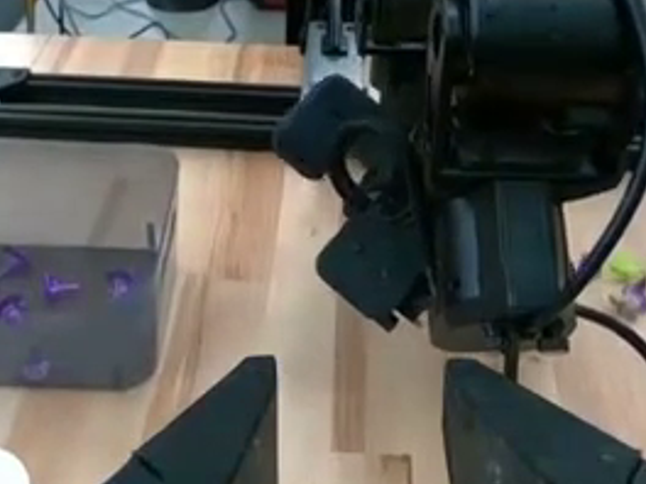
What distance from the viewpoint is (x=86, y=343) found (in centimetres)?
42.4

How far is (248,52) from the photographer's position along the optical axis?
745 mm

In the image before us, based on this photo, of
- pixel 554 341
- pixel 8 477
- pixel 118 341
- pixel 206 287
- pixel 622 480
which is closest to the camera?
pixel 622 480

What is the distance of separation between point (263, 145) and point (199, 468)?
571 mm

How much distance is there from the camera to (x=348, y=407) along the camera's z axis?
0.448 m

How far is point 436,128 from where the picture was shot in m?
0.321

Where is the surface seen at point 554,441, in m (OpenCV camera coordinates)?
(0.023, 0.020, 0.080)

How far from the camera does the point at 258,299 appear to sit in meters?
0.510

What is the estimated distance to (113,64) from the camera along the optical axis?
717 mm

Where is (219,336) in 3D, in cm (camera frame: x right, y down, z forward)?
(-6.4, 5.8, 48.5)

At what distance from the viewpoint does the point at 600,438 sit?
0.081 meters

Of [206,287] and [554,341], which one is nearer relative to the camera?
[554,341]

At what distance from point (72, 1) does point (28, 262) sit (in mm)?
2408

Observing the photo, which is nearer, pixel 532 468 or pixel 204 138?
pixel 532 468

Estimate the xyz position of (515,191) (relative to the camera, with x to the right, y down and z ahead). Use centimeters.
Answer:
(7.6, -2.0, 32.0)

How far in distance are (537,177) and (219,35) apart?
7.665 feet

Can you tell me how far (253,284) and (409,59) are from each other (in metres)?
0.199

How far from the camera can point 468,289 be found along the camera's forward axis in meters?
0.322

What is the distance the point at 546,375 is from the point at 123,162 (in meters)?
0.308

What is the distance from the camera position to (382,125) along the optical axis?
1.457ft

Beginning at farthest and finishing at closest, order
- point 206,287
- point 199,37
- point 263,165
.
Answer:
point 199,37
point 263,165
point 206,287

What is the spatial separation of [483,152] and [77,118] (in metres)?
0.410

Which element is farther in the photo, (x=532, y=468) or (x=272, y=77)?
(x=272, y=77)
